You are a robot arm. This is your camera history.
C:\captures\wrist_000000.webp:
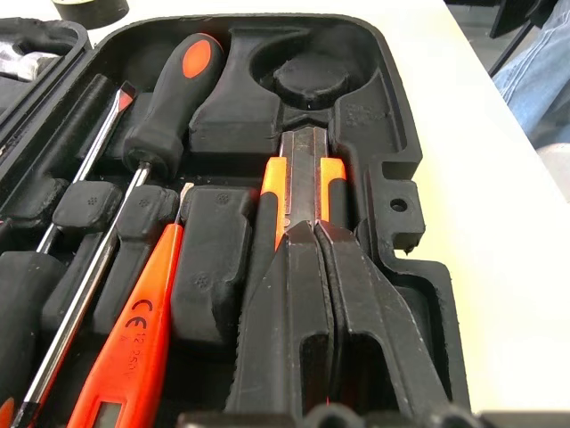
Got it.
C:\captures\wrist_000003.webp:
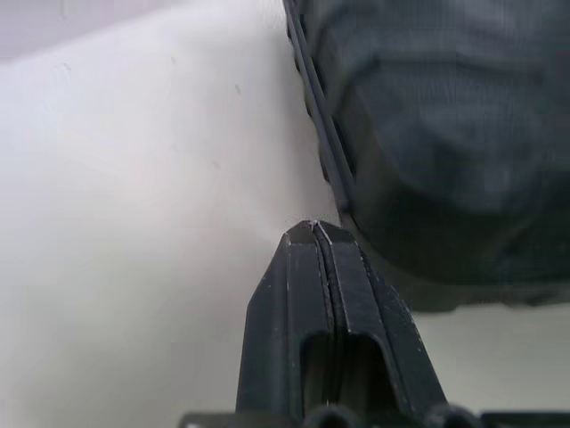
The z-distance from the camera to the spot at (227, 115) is 0.180m.
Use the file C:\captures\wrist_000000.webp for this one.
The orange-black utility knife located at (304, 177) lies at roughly 0.121m from the camera.
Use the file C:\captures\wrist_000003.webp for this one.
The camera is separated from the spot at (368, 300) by 0.064m.
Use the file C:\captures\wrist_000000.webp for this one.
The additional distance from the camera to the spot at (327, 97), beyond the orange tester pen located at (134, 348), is 0.066m.
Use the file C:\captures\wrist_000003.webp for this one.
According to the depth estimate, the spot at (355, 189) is 0.101m from the camera.
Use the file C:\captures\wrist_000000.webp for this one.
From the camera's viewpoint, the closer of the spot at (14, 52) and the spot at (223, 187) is the spot at (223, 187).
